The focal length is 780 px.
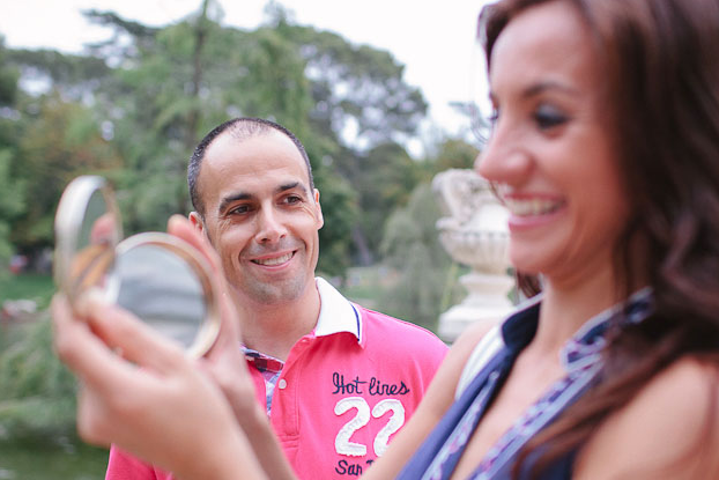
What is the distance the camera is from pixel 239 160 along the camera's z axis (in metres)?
2.54

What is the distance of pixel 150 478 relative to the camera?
223cm

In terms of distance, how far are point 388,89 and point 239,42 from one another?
3585cm

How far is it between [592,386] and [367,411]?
137cm

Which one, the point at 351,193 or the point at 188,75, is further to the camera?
the point at 351,193

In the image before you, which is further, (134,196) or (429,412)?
(134,196)

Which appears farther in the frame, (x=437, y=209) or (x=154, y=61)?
(x=437, y=209)

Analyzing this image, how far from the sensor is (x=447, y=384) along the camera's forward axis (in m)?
1.50

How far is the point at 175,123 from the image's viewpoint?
12.8 metres

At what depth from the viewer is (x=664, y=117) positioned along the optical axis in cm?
104

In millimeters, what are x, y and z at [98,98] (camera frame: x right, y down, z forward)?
(-4794, -2591, 14447)

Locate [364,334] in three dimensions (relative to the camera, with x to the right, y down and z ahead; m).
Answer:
(0.02, 0.31, 2.56)

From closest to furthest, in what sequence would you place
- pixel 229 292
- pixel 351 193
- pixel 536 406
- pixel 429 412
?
pixel 536 406
pixel 429 412
pixel 229 292
pixel 351 193

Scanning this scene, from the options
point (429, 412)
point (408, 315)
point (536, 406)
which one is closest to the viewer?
point (536, 406)

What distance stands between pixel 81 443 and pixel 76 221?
38.5 ft

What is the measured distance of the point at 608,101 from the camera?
1058 mm

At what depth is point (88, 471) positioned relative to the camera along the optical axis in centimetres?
1039

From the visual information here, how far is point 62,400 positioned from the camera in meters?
11.6

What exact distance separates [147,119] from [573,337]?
492 inches

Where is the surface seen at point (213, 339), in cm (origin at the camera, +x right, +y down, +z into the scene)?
(-22, 15, 117)

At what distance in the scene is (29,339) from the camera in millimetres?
12007

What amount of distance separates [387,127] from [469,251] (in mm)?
41791

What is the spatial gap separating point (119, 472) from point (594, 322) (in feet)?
5.25
